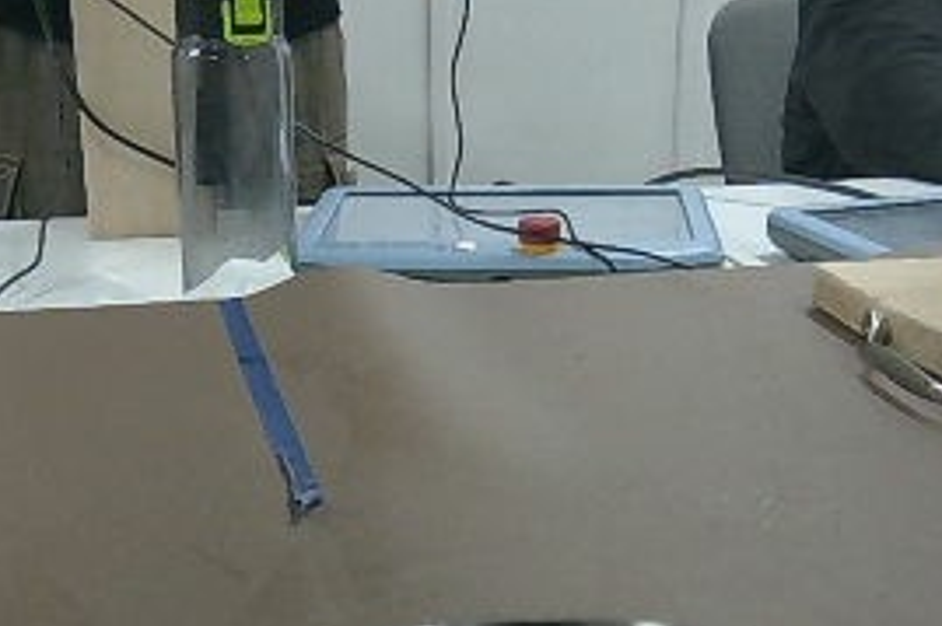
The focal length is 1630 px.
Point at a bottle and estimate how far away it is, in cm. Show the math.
Position in the image: (229, 61)
Endpoints: (175, 117), (290, 112)
Apparent size = √((290 - 175)² + (117 - 112)²) = 115 px
Actual size ≈ 6.6 cm
Distance from the camera = focal length · actual size / apparent size = 1630 · 6.6 / 115 = 93.5 cm
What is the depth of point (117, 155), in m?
1.268
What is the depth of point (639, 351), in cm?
61.9
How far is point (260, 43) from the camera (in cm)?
90.0
